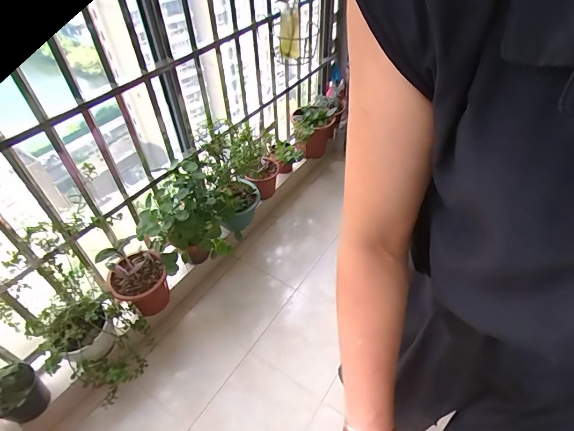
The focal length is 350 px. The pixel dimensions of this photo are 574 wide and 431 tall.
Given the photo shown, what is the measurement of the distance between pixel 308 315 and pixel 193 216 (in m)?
0.568

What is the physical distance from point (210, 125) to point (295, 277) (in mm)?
688

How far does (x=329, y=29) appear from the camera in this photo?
188.9cm

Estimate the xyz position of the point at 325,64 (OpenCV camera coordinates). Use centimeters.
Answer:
(21.4, -83.6, 196.0)

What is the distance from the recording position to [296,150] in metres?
1.637

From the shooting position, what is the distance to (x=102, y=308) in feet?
3.570

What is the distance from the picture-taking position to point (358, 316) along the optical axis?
0.349 meters

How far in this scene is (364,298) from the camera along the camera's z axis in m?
0.349

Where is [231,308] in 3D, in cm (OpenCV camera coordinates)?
(-22.0, 36.6, 139.8)

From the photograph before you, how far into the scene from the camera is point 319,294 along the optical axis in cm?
137.7

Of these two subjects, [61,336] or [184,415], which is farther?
[184,415]

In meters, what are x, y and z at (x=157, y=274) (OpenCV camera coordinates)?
(-0.424, 0.194, 1.156)

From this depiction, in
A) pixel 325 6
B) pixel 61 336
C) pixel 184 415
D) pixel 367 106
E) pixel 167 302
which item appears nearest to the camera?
pixel 367 106

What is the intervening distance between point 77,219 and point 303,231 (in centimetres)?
105.4

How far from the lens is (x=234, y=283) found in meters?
1.465

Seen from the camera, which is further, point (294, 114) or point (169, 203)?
point (294, 114)

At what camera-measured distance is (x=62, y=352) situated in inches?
39.34

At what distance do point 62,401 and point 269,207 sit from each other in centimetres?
104.7

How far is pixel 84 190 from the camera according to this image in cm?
104.4

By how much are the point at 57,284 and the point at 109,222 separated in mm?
225

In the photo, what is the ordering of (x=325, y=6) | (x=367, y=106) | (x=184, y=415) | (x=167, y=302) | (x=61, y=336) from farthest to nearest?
(x=325, y=6)
(x=167, y=302)
(x=184, y=415)
(x=61, y=336)
(x=367, y=106)

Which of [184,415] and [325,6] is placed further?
[325,6]

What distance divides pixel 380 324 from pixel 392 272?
52 mm
